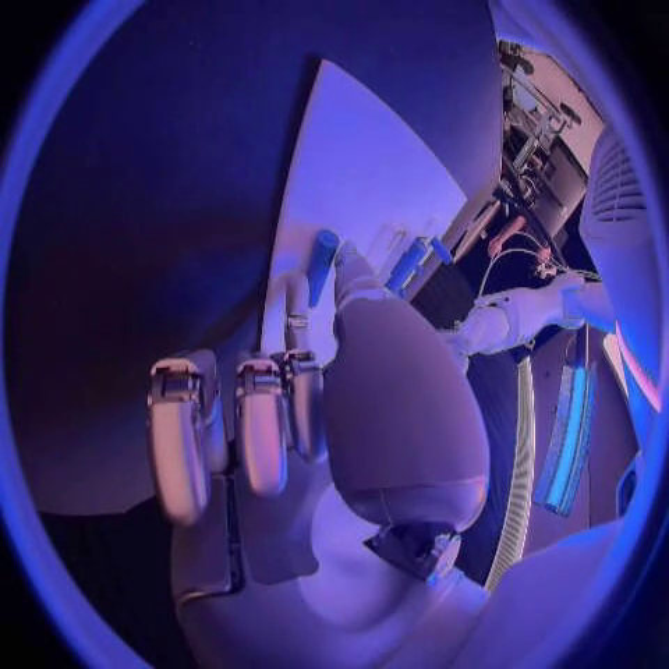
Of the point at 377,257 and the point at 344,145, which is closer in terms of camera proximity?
the point at 344,145

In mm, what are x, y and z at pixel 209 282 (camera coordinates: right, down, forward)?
(-67, -23, 90)

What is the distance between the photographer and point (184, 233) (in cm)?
6.3

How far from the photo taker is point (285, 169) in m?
0.07

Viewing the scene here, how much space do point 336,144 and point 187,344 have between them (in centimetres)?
13.4

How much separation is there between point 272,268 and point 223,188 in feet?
0.17

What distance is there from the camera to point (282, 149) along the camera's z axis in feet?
0.22

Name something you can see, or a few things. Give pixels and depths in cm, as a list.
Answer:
- peg [324,266]: 11.5 cm

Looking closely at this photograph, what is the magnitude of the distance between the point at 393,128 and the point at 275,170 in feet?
0.26

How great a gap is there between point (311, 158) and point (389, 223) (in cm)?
11.1

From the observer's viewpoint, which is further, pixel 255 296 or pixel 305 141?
pixel 255 296

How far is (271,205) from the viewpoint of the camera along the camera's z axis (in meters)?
0.09

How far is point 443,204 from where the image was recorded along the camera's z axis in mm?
215

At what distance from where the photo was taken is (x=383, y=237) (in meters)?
0.17

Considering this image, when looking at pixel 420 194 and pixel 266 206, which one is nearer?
pixel 266 206

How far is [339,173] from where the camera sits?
0.301ft

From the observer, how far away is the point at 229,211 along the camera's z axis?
0.235 ft

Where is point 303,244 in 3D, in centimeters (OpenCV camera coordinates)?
(-1.7, -4.5, 11.4)
